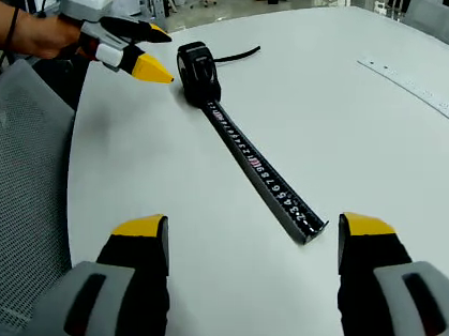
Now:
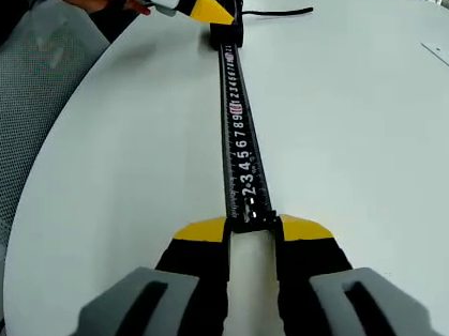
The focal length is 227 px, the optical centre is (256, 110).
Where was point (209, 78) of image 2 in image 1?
[208, 137]
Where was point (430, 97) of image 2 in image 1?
[377, 110]
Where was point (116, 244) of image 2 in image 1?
[221, 297]
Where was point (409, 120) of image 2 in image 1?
[368, 133]
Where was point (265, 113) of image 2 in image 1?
[271, 158]
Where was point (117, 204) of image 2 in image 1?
[200, 269]
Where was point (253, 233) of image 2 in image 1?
[312, 241]
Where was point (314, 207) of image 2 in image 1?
[336, 211]
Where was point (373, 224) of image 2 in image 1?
[373, 208]
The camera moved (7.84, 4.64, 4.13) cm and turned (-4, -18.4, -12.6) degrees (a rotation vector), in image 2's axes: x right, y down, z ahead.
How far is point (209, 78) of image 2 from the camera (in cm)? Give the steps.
Same point in image 1: (208, 137)
Lens distortion: small
Corrected for the turn = (208, 137) rotated by (4, 18.4, 12.6) degrees = (278, 118)
Shift in x = 278 - 209 = 69 px
Pixels from centre = 278 - 256 = 22 px
Depth = (focal length * move right - pixels from centre * move ahead) / shift = (227 * 7.84 - 22 * 4.13) / 69 = (1779.68 - 90.86) / 69 = 1688.82 / 69 = 24.5 cm
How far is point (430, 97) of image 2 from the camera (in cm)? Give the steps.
Same point in image 1: (377, 110)
Lens distortion: too large to triangulate
Depth by eye ~ 20.5 cm
